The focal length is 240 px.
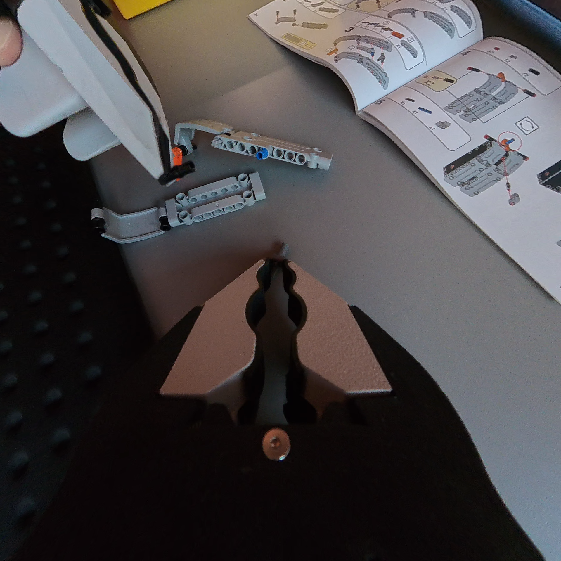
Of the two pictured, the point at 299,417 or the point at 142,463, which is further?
the point at 299,417

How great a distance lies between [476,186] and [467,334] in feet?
0.320

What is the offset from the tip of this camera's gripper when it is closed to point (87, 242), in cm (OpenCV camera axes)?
(-12.8, -1.3, 0.5)

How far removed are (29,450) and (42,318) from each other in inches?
2.72

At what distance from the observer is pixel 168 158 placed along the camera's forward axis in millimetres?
110

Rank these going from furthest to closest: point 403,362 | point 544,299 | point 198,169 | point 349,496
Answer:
point 198,169, point 544,299, point 403,362, point 349,496

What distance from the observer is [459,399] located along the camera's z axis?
0.404 feet

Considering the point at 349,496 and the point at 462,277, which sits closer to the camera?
the point at 349,496

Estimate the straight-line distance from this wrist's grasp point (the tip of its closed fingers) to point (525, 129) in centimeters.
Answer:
19.1

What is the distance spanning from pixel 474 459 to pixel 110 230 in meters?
0.215

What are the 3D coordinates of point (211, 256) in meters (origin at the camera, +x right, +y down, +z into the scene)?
(-0.048, -0.017, 0.166)

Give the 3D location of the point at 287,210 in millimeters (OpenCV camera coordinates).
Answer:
(5, -50, 169)

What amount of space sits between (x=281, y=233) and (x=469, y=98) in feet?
0.546

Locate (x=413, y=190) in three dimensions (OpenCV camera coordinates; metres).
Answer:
(0.092, -0.062, 0.162)

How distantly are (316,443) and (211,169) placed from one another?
19.6 cm

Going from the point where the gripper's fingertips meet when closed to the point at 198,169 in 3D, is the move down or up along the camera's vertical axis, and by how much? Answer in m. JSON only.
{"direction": "up", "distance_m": 0.076}

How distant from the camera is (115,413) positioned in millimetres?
60

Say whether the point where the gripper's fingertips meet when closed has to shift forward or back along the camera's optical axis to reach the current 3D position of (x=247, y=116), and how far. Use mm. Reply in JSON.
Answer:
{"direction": "forward", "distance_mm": 48}

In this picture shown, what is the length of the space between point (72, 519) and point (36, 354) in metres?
0.139

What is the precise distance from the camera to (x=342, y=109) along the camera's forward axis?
0.191m

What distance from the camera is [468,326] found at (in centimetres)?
13.3

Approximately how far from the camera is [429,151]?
0.530 feet

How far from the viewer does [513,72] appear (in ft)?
0.560

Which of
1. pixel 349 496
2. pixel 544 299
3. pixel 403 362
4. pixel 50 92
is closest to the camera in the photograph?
pixel 349 496

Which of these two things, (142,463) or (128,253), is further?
(128,253)

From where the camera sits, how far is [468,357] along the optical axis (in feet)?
0.421

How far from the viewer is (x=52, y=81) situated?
9.7cm
